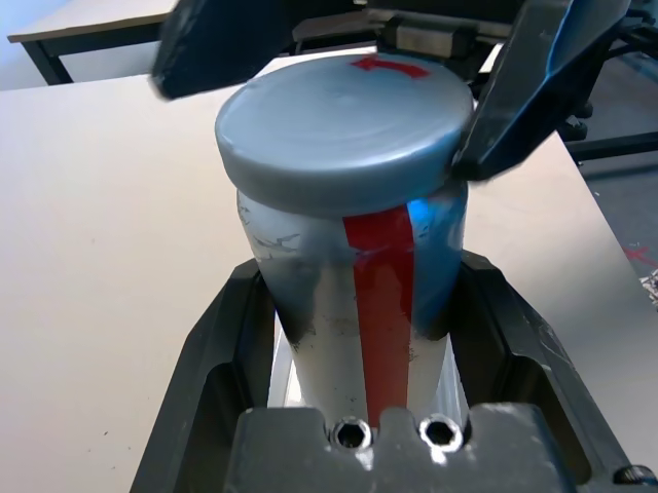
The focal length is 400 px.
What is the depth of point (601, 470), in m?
0.06
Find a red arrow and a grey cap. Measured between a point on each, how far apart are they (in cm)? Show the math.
Red arrow: at (371, 62), depth ≈ 10.9 cm
Grey cap: at (348, 134), depth ≈ 8.3 cm
Offset across the image ≈ 2.8 cm
Depth offset = 10.9 − 8.3 = 2.6 cm
Straight-line distance = √(offset across the image² + depth offset²) = √(2.8² + 2.6²) = 3.8 cm
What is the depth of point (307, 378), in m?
0.13
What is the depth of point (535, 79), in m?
0.07
